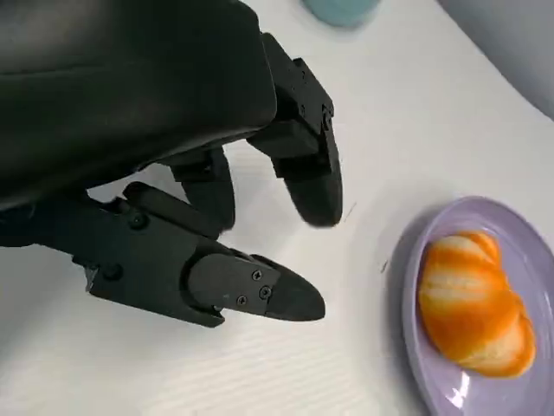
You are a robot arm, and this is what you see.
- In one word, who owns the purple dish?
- Unknown
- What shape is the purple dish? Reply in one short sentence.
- The purple dish looks oval with a raised rim.
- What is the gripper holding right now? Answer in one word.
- Nothing
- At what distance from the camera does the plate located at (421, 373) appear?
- 21.1 cm
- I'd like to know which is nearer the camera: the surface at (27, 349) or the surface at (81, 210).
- the surface at (81, 210)
